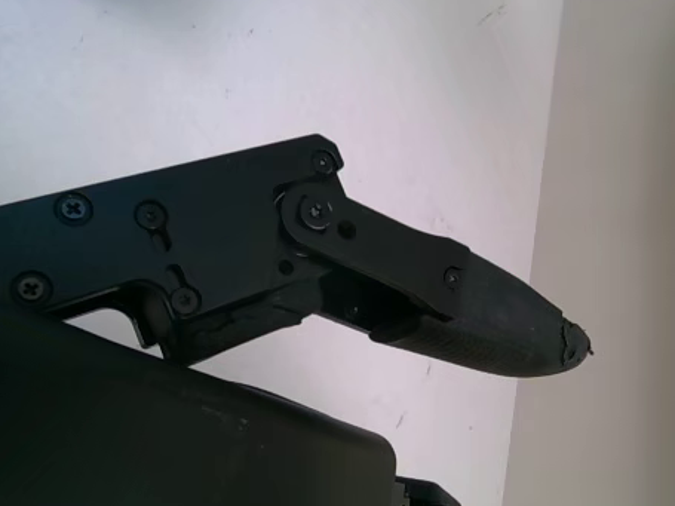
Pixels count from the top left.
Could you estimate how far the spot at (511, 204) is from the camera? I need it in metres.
I'd say 0.534 m.

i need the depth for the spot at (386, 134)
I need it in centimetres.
It's about 36.6 cm away.

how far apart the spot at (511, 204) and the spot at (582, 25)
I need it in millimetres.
Somewhere around 267 mm.

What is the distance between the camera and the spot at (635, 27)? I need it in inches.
Approximately 24.6 in.

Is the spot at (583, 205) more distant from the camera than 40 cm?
Yes.

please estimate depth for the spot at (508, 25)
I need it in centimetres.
Its depth is about 54.5 cm.

